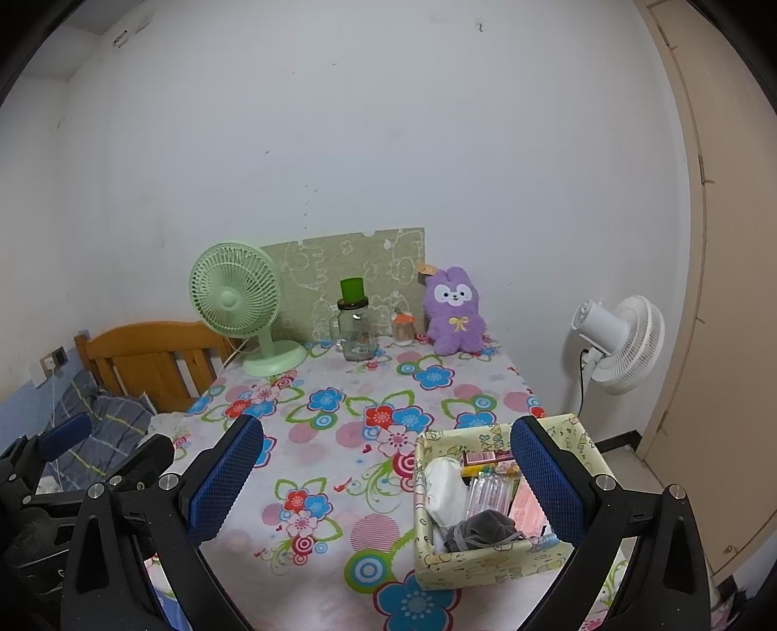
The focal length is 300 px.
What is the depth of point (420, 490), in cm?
24.0
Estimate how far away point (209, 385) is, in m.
0.86
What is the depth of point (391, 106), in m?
0.59
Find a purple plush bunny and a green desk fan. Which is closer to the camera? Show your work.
Purple plush bunny: at (454, 313), depth ≈ 67.0 cm
Green desk fan: at (243, 306), depth ≈ 56.2 cm
Compare the depths: 56.2 < 67.0
Closer to the camera: green desk fan
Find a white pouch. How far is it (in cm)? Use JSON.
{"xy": [445, 490], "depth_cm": 24.6}
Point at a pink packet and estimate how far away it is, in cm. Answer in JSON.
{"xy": [527, 505], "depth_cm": 24.3}
